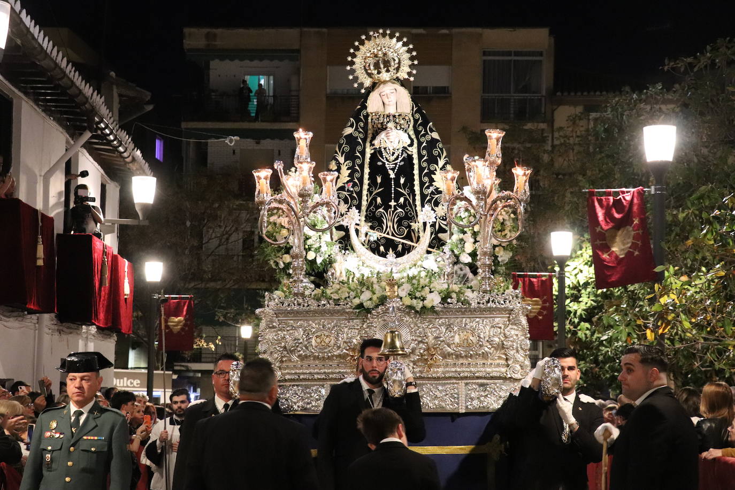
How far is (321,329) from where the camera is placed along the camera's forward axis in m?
10.5

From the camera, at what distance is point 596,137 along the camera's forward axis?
22172mm

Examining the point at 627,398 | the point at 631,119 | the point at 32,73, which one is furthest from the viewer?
the point at 631,119

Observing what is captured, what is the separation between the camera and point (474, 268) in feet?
37.3

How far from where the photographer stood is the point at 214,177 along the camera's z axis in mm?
30734

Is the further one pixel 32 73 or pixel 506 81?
pixel 506 81

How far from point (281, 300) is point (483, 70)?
2450 centimetres

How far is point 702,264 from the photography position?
45.7 feet

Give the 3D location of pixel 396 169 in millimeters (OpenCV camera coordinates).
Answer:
(314, -824, 11750)

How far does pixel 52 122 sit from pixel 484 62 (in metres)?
19.1

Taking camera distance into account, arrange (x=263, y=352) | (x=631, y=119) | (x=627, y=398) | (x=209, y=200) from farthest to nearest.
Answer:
(x=209, y=200) > (x=631, y=119) > (x=263, y=352) > (x=627, y=398)

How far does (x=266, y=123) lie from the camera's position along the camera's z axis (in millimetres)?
34438

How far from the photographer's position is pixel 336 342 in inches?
412

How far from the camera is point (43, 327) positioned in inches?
663

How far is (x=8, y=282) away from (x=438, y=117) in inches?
857

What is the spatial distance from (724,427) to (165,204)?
23145mm

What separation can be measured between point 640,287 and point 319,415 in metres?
8.89

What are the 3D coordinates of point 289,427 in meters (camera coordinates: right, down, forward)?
(-0.41, 0.95, 5.60)

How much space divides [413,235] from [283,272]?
4.80 feet

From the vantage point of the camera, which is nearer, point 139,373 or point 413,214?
point 413,214

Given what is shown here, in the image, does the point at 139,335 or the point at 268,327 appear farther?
the point at 139,335

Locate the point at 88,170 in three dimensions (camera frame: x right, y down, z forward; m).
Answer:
(-5.41, -1.45, 20.77)

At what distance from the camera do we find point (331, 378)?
10.4 metres
